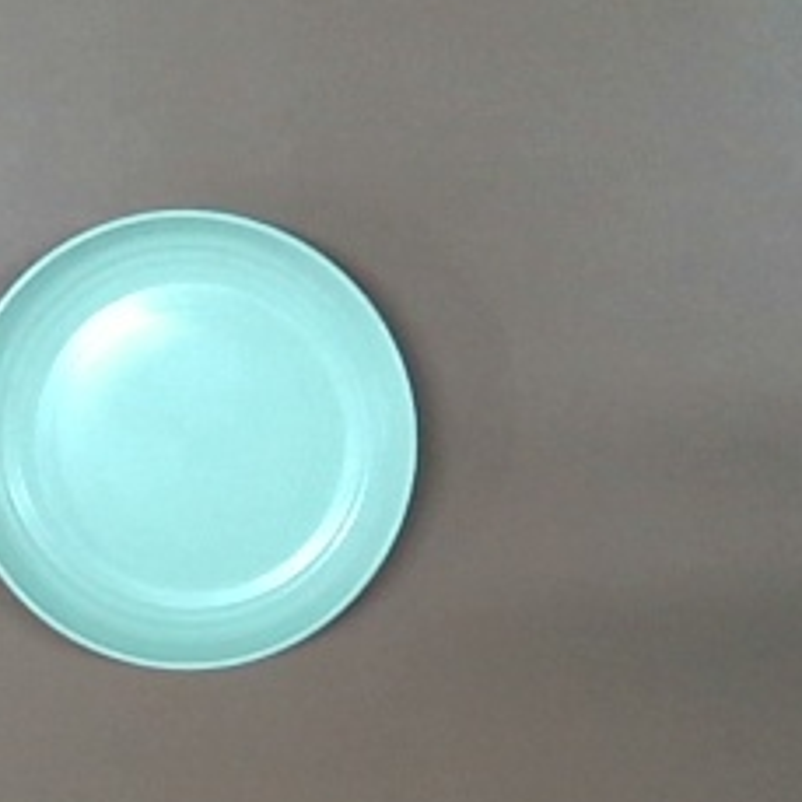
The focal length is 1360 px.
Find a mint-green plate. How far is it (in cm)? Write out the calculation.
Pixel: (187, 411)
Edge pixels: (185, 211), (185, 667)
Size in the image = 667 - 211 = 456 px
Physical size: about 19.9 cm
Depth = focal length * physical size / size in the image = 1360 * 19.9 / 456 = 59.4 cm
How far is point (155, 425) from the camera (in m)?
0.61
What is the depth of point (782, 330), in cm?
59.6
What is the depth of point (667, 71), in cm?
58.4
